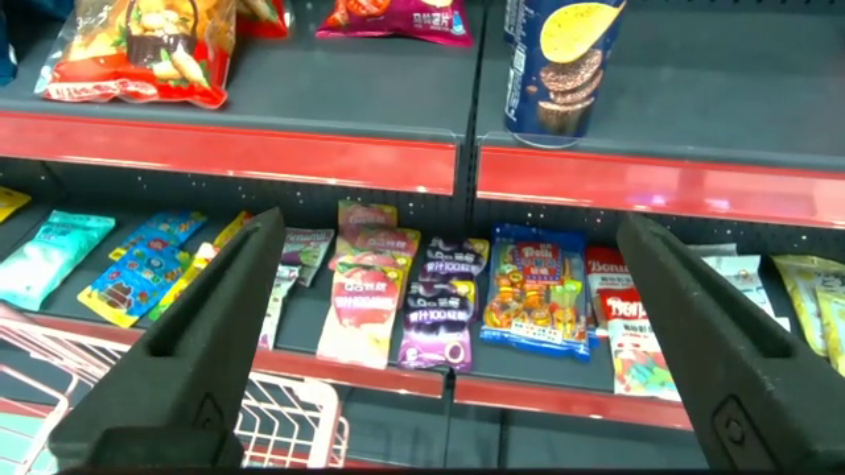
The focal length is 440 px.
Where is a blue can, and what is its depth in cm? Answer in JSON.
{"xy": [568, 31], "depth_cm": 26.9}
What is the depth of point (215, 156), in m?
0.375
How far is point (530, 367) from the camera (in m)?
0.638
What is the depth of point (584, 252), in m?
0.749
